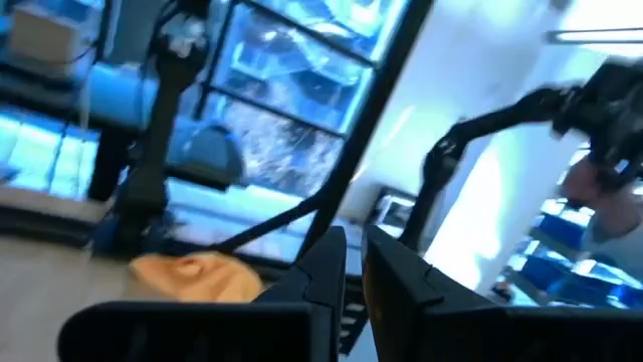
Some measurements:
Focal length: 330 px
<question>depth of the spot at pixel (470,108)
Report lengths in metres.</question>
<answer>2.940 m from the camera.</answer>
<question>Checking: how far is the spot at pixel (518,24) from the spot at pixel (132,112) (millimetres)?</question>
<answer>Roughly 3033 mm in a straight line.</answer>
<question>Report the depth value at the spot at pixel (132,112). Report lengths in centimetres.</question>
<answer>Approximately 90.2 cm.</answer>
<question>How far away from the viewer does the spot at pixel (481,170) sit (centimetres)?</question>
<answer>Close to 306.6 cm.</answer>
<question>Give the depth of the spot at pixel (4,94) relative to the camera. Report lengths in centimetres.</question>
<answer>Roughly 83.6 cm.</answer>
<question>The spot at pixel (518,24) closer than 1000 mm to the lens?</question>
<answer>no</answer>
